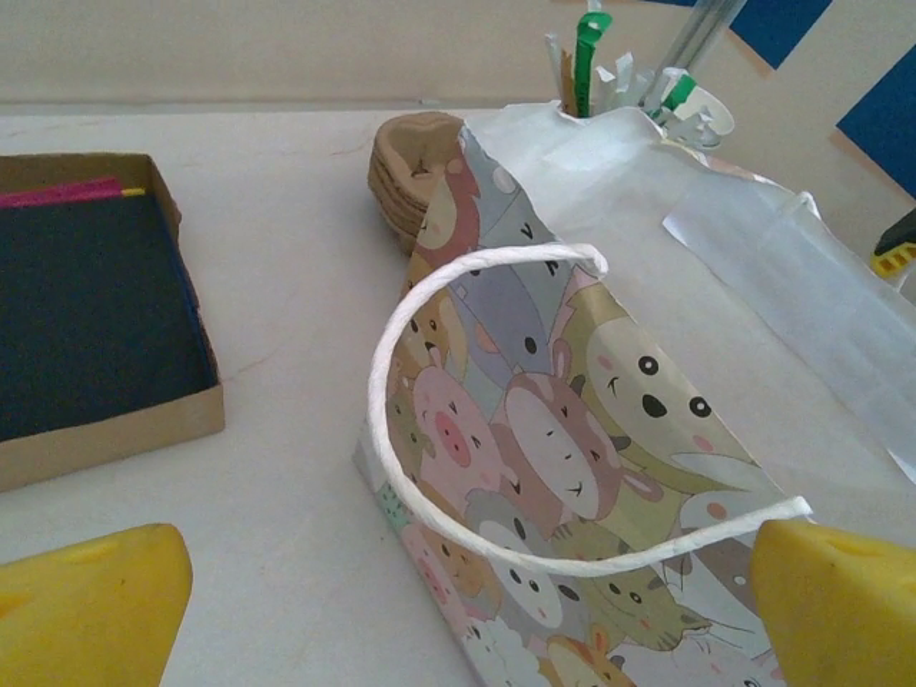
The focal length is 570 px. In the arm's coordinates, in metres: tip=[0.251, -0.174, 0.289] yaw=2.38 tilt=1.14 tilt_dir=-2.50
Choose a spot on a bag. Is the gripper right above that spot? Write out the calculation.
Bag: at (574, 504)
Where the gripper would land: below the image
Offset right in the image ≈ 0.065 m
Offset up in the image ≈ 0.044 m
Image right, in the arm's axes = (cos(yaw), sin(yaw)) = (cos(2.38), sin(2.38)) = (-0.724, 0.690)
Image up, in the arm's axes = (-sin(yaw), cos(yaw)) = (-0.690, -0.724)
Move = offset right * image right + offset up * image up = 0.065 * (-0.724, 0.690) + 0.044 * (-0.690, -0.724) = (-0.077, 0.013) m
Goal = tip + move = (0.251, -0.174) + (-0.077, 0.013) = (0.174, -0.161) m
Length of the move = sqrt((-0.077)^2 + 0.013^2) = 0.078 m
Lined up (within 0.02 m)? 0.078 >= 0.02, so no
